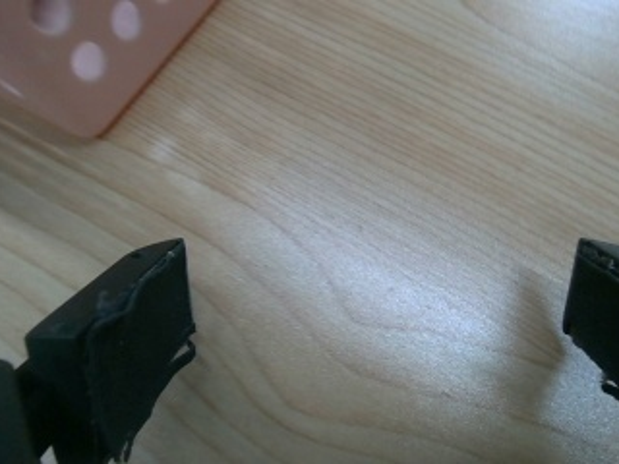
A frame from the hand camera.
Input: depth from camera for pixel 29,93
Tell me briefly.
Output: The distance between the lens and pixel 29,93 is 0.106m.
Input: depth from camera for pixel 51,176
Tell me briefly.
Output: The distance between the lens and pixel 51,176 is 0.125m.
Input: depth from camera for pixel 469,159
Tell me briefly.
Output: The distance between the lens and pixel 469,159 is 0.117m.
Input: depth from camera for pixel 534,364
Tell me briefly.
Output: The distance between the lens and pixel 534,364 is 0.099m.
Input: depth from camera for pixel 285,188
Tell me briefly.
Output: The distance between the lens and pixel 285,188 is 0.118m.
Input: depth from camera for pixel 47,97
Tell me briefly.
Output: The distance between the lens and pixel 47,97 is 0.105m.
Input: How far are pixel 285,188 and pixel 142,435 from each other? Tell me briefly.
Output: Pixel 285,188 and pixel 142,435 are 0.071m apart.
